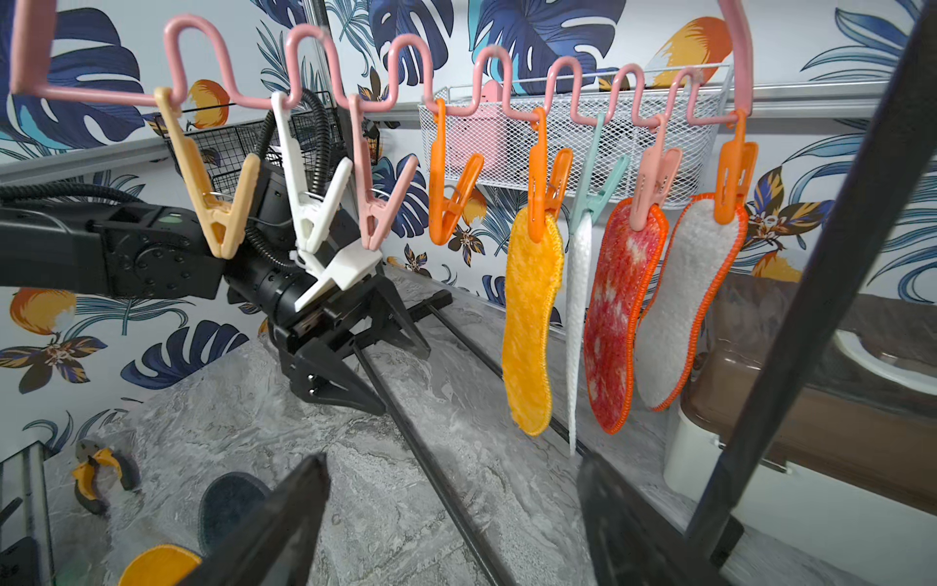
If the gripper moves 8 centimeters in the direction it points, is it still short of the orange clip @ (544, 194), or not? Yes.
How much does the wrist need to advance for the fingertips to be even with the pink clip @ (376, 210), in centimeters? 13.0 centimeters.
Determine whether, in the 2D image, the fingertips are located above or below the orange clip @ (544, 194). Below.
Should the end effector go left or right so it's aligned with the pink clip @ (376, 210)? Left.
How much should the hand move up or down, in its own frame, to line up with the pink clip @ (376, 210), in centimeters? 3.9 centimeters up.
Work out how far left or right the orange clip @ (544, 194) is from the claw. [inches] 2.2 inches right.
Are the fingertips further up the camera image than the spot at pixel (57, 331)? No.
